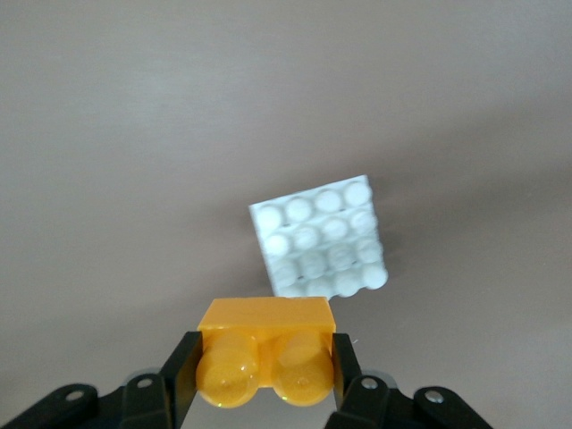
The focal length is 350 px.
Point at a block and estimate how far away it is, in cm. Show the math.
Position in the image: (318, 237)
Edge pixels: (264, 260), (377, 229)
Span in the image = sqrt((377 - 264)^2 + (260 - 229)^2) = 117 px
True span: about 12.6 cm
Depth = focal length * true span / span in the image = 350 * 12.6 / 117 = 37.7 cm
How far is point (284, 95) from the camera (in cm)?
35.1
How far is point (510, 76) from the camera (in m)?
0.37
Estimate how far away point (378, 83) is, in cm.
35.8
